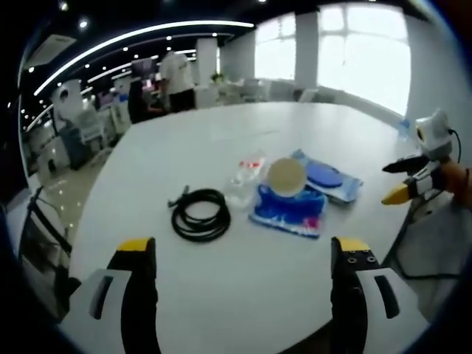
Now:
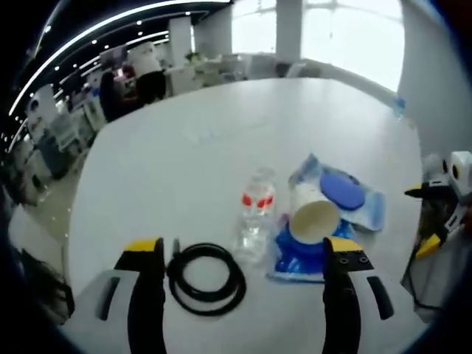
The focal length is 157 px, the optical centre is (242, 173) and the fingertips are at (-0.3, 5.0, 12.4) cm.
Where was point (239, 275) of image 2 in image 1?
[226, 213]
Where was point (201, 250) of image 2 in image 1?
[202, 196]
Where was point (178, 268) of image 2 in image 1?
[182, 206]
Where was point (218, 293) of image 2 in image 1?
[209, 222]
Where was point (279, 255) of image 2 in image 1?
[260, 202]
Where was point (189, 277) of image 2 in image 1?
[189, 213]
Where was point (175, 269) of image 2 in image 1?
[180, 207]
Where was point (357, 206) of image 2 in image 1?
[334, 185]
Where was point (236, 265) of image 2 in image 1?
[226, 207]
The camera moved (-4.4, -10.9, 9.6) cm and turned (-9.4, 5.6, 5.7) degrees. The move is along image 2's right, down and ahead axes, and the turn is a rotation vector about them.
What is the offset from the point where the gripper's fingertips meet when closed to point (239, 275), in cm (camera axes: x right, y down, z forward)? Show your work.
In image 1: (226, 213)
Lens distortion: too large to triangulate
Depth by eye ≈ 18.2 cm
Right of the camera ≈ -0.4 cm
Down from the camera ≈ 14.0 cm
Offset = (right, down, depth) - fingertips = (-0.4, 14.0, 18.2) - (-0.3, 5.0, 12.4) = (-0.1, 9.0, 5.8) cm
Would closing now pinch that exact spot? no
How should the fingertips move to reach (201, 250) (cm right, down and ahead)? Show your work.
In image 1: (202, 196)
Lens distortion: too large to triangulate
Depth by eye ≈ 20.1 cm
Right of the camera ≈ -5.8 cm
Down from the camera ≈ 11.1 cm
Offset = (right, down, depth) - fingertips = (-5.8, 11.1, 20.1) - (-0.3, 5.0, 12.4) = (-5.5, 6.1, 7.7) cm
Would closing now pinch that exact spot? no
